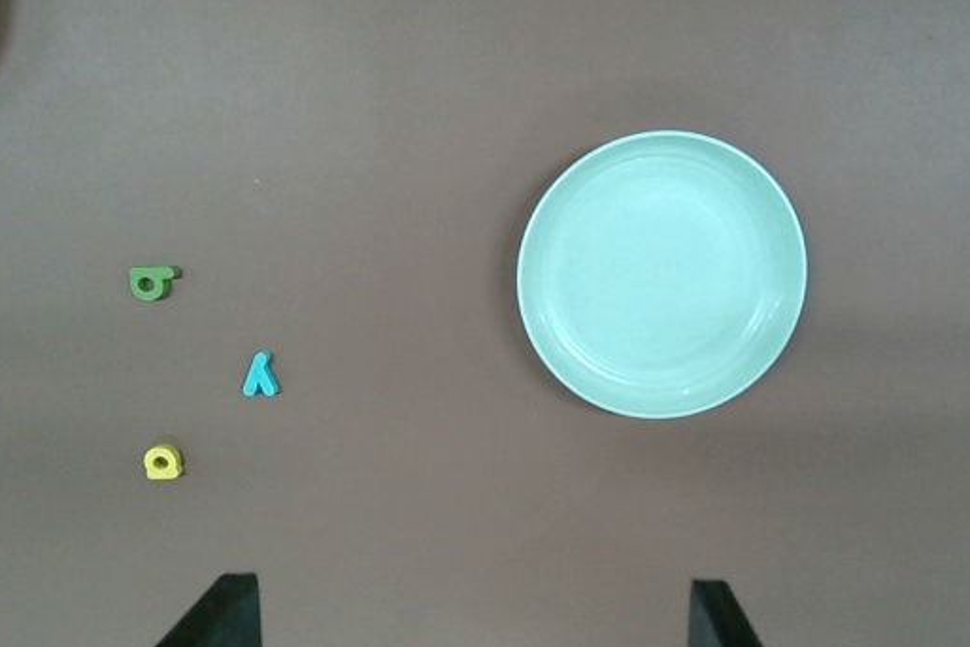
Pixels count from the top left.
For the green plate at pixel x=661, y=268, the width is 19.9 cm.
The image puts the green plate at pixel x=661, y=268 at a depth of 52.1 cm.
